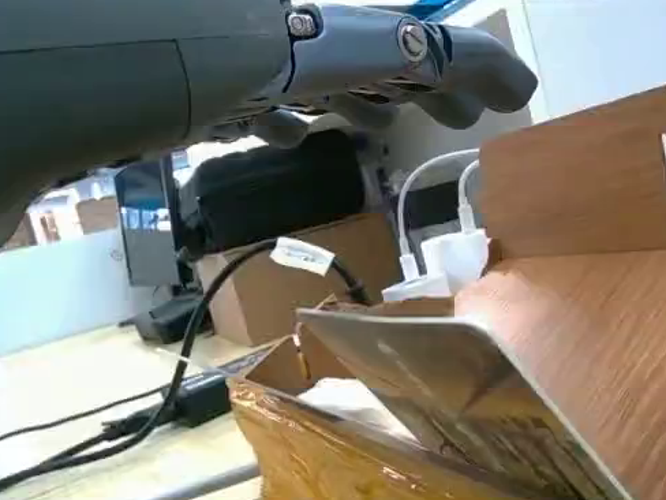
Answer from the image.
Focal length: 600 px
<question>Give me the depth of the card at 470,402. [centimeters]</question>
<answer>Approximately 10.1 centimeters.</answer>
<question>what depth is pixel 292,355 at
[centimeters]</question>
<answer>Approximately 27.3 centimeters.</answer>
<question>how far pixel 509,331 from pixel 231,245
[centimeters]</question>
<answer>Approximately 59.0 centimeters.</answer>
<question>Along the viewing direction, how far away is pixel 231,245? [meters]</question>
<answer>Approximately 0.801 meters.</answer>
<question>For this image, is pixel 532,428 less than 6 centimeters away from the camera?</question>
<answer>No.</answer>
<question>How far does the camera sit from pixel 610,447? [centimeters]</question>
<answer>Approximately 16.7 centimeters.</answer>
